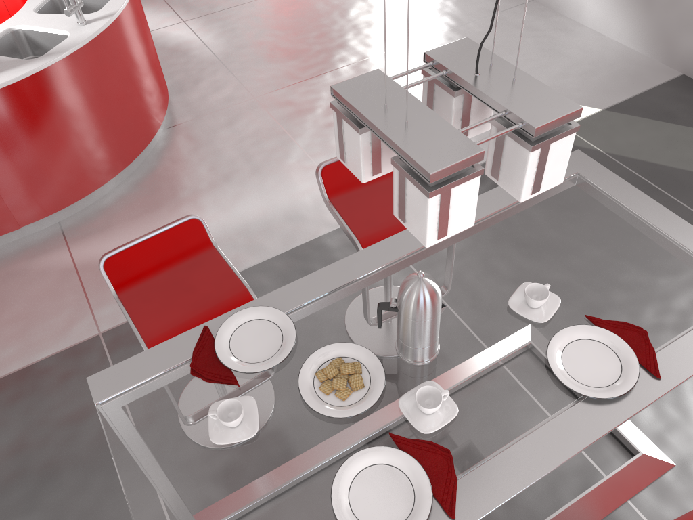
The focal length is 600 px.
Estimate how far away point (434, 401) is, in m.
1.371
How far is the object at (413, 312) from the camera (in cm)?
143.5
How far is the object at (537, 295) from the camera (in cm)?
159.2
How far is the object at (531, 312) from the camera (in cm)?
160.9
